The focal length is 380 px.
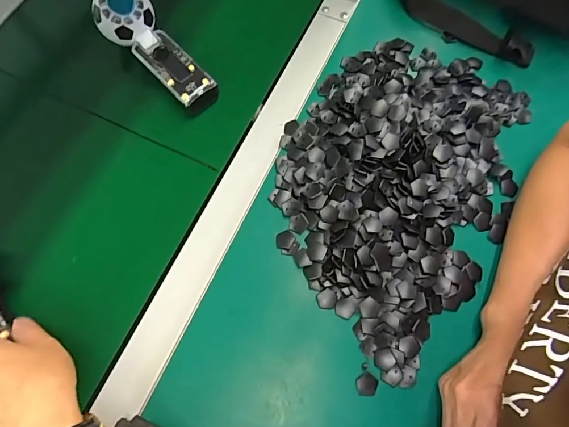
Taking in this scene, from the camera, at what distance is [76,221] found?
1.404 feet

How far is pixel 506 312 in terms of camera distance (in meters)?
0.317

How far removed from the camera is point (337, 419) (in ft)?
1.061

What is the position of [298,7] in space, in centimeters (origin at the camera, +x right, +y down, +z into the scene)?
(3.7, -52.4, 96.2)

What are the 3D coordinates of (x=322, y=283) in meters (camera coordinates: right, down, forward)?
(0.036, 0.066, 0.354)

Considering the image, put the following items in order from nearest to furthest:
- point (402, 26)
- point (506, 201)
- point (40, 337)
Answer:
point (40, 337)
point (506, 201)
point (402, 26)

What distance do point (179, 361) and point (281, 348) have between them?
0.295ft

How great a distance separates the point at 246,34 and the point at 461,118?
0.802m

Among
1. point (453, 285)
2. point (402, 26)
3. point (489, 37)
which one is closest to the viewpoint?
point (453, 285)

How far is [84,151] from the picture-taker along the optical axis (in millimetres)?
426

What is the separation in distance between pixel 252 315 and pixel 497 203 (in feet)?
0.887

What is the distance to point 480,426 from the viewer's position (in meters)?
0.266

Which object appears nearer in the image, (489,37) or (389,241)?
(389,241)

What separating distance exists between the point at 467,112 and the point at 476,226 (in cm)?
12.7

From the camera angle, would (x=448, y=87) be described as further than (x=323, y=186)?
Yes

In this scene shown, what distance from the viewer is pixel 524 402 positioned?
22.2 centimetres

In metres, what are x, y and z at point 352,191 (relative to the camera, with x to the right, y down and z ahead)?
(0.067, -0.022, 0.372)

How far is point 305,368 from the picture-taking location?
335 mm

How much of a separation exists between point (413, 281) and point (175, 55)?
1.134 ft

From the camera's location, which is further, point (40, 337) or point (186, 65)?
point (186, 65)

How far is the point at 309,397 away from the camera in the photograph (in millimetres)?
328

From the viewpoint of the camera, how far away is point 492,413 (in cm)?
26.2

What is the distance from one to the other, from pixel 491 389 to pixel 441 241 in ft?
0.454
